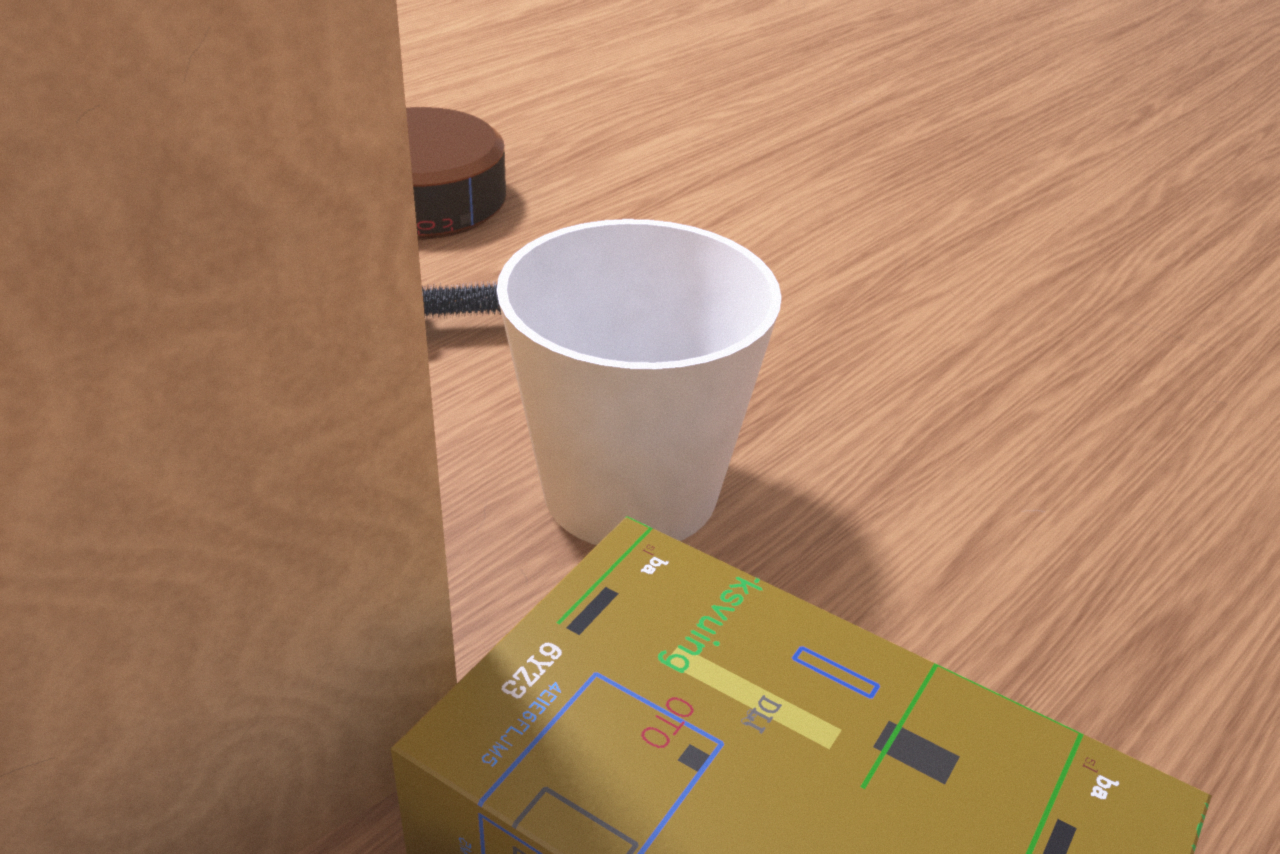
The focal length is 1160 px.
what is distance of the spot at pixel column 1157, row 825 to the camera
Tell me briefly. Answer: It's about 25.6 cm away.
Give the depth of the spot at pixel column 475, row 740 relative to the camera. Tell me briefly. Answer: It's 26.7 cm away.
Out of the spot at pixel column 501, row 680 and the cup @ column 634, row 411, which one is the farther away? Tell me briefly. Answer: That would be the cup @ column 634, row 411.
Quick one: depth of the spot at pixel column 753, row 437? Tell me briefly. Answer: Looks like 45.3 cm.
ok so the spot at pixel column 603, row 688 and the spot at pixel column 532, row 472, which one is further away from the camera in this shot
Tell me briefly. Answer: The spot at pixel column 532, row 472 is the more distant one.
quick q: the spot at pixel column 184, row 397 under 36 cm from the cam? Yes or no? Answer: Yes.
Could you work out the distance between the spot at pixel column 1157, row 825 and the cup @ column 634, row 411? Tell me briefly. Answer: Straight line: 17.5 cm.
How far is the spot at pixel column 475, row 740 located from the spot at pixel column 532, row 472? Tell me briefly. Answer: Estimated: 17.4 cm.
